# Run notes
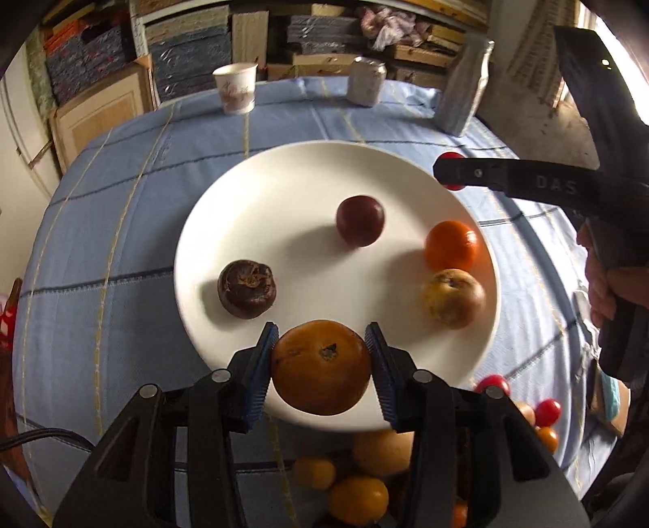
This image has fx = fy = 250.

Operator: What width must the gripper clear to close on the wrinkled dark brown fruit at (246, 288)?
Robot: 0.039 m.
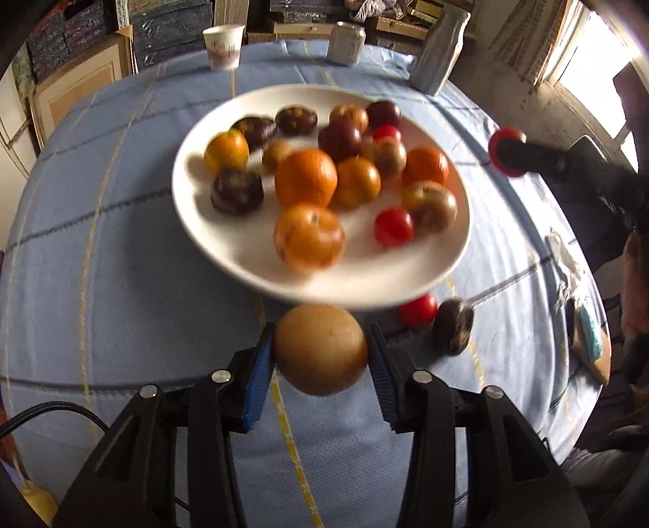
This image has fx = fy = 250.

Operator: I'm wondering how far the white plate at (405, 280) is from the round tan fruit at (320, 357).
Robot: 0.092 m.
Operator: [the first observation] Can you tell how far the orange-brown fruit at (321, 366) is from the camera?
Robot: 0.091 m.
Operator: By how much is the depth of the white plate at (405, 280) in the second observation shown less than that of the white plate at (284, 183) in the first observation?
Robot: 0.067 m.
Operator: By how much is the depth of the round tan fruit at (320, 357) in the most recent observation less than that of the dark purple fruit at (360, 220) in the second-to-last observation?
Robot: 0.083 m.
